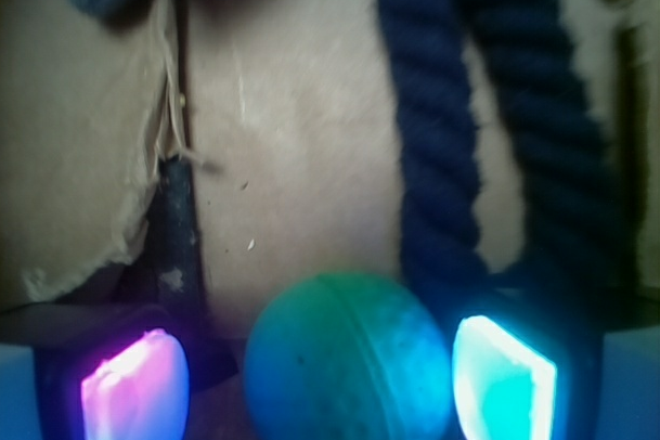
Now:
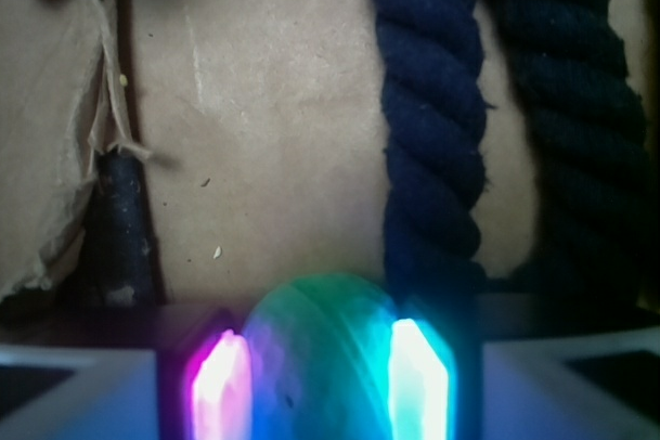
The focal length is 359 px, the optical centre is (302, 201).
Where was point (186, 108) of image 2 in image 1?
[231, 125]
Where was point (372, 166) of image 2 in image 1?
[383, 175]
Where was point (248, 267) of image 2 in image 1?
[277, 258]
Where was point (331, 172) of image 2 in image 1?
[349, 180]
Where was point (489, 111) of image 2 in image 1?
[477, 131]
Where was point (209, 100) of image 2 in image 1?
[251, 118]
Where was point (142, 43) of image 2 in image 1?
[196, 71]
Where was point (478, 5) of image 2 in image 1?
[469, 52]
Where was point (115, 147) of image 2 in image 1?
[176, 155]
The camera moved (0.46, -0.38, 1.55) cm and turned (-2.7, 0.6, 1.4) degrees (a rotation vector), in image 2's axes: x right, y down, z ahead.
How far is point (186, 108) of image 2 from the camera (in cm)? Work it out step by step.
Match in image 1: (231, 125)
Lens distortion: small
Corrected for the turn = (231, 125) rotated by (2.7, -0.6, -1.4) degrees = (224, 109)
Disparity in x = 224 - 186 = 38 px
Pixels from centre = 224 - 302 = -78 px
Depth = (focal length · move right - pixels from centre · move ahead) / disparity = (359 · 0.46 - (-78) · 1.55) / 38 = (165.14 - (-120.9)) / 38 = 286.04 / 38 = 7.5 cm
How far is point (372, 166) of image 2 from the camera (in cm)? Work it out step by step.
Match in image 1: (383, 175)
Lens distortion: small
Corrected for the turn = (383, 175) rotated by (2.7, -0.6, -1.4) degrees = (379, 156)
Disparity in y = 156 - 166 = -10 px
Pixels from centre = 156 - 201 = -45 px
Depth = (focal length · move down - pixels from centre · move ahead) / disparity = (359 · (-0.38) - (-45) · 1.55) / (-10) = (-136.42 - (-69.75)) / (-10) = -66.67 / (-10) = 6.7 cm
